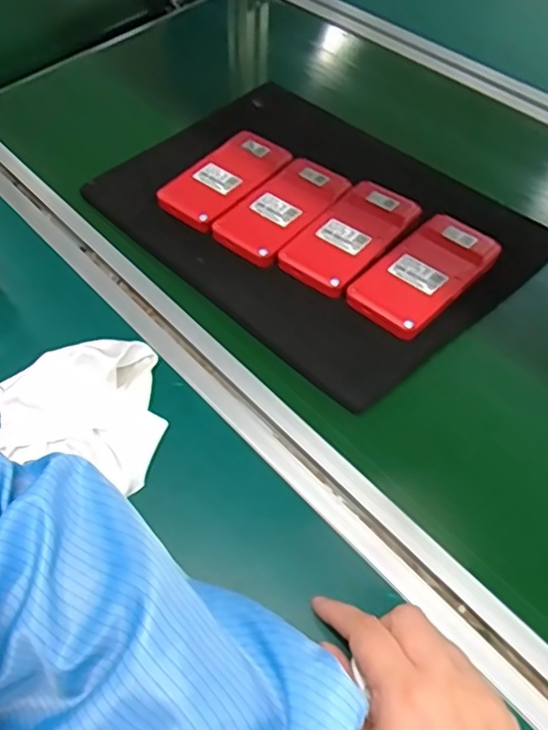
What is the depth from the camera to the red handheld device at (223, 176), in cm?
56.9
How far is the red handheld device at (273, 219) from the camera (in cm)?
54.4
